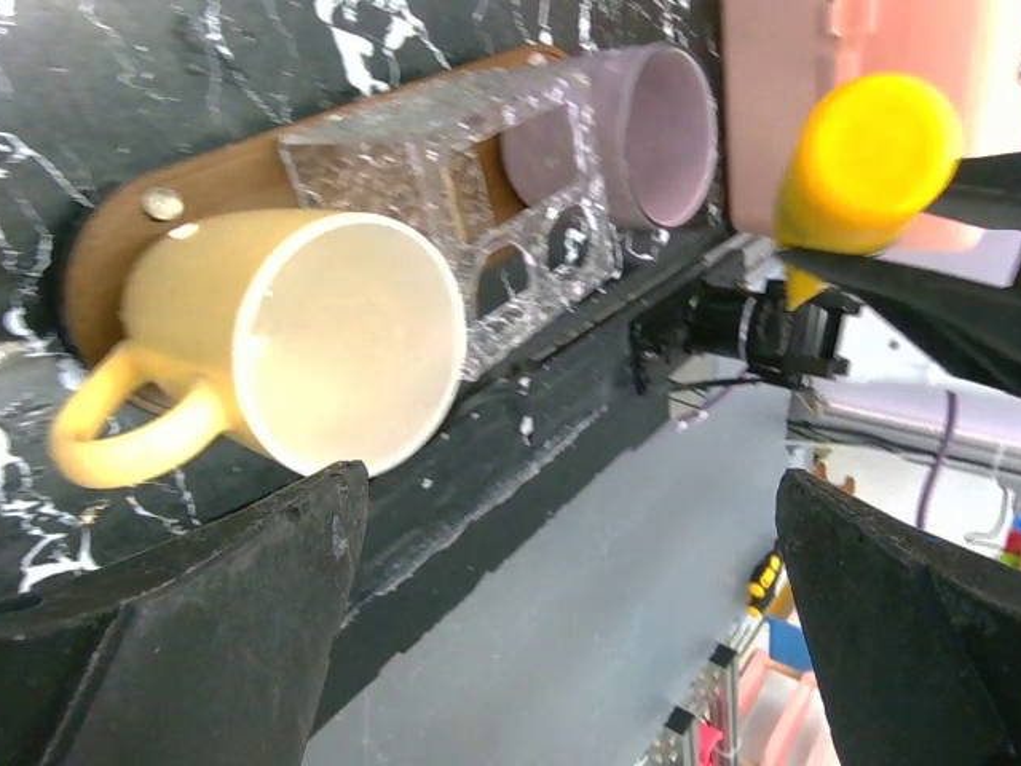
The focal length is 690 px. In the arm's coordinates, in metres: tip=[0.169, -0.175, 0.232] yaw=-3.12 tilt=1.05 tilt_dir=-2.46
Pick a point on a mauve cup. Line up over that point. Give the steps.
Mauve cup: at (650, 104)
Going straight down, the gripper lands at: (130, 332)
Error right in the picture ≈ 0.251 m
Error up in the picture ≈ 0.095 m
Picture right, in the arm's axes = (cos(yaw), sin(yaw)) = (cos(-3.12), sin(-3.12)) = (-1.000, -0.022)
Picture up, in the arm's axes = (-sin(yaw), cos(yaw)) = (0.022, -1.000)
Move = error right × picture right + error up × picture up = 0.251 × (-1.000, -0.022) + 0.095 × (0.022, -1.000) = (-0.249, -0.101) m
Target = tip + move = (0.169, -0.175) + (-0.249, -0.101) = (-0.080, -0.276) m
Distance to move = √((-0.249)² + (-0.101)²) = 0.269 m
Lined up already (within 0.02 m)? 0.269 ≥ 0.02, so no
